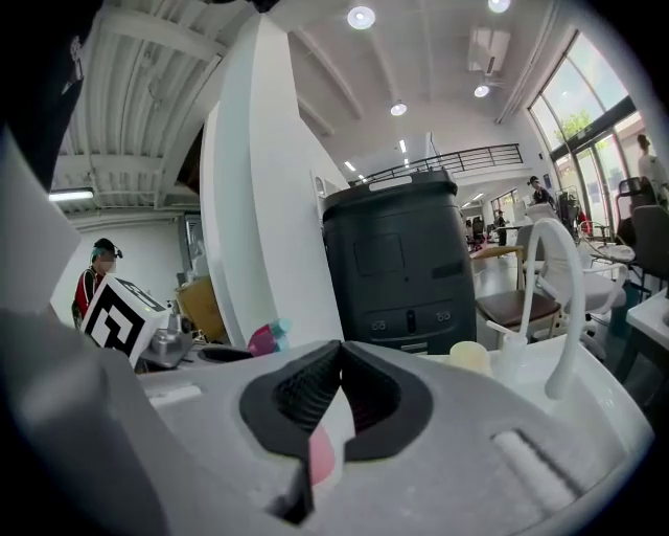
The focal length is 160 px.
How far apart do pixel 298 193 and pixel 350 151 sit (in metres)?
6.39

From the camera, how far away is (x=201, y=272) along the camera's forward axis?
1.51m

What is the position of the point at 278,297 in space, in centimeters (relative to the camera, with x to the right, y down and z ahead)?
(-12.7, 7.2, 32.6)

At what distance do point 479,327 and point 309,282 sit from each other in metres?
0.76

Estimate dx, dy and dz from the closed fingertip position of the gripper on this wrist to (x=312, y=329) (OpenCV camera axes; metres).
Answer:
(-0.061, 0.121, 0.297)

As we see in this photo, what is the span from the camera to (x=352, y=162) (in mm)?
5697

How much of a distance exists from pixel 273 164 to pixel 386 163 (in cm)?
642.1

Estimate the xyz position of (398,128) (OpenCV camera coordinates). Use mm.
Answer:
(2100, -4651, 4194)

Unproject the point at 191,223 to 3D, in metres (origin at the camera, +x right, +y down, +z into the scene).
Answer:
(-1.741, -0.492, 1.464)

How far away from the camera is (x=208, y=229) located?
957 millimetres

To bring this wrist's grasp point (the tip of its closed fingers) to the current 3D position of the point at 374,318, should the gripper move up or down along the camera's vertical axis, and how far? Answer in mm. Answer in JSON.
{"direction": "down", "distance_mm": 142}

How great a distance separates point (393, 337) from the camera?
53.0 cm

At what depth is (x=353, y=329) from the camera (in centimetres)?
57.6

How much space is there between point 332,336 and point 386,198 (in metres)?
0.48

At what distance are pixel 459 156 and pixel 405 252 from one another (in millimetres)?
6033

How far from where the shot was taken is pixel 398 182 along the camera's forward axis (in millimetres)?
420

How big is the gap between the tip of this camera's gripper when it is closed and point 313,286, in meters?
0.34

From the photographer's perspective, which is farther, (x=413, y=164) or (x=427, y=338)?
(x=413, y=164)

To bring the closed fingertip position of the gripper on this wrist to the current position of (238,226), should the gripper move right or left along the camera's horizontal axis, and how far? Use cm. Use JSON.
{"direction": "left", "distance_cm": 22.7}

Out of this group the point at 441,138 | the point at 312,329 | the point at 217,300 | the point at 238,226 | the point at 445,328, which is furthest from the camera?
the point at 441,138

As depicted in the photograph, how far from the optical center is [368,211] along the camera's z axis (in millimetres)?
511

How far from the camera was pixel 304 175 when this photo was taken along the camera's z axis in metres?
0.47

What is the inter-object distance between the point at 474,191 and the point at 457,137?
1.90m

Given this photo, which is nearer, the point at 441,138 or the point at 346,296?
the point at 346,296

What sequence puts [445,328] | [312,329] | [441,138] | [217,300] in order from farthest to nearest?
[441,138] → [217,300] → [445,328] → [312,329]

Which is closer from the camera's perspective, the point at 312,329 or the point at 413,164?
the point at 312,329

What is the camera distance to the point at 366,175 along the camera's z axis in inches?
225.69
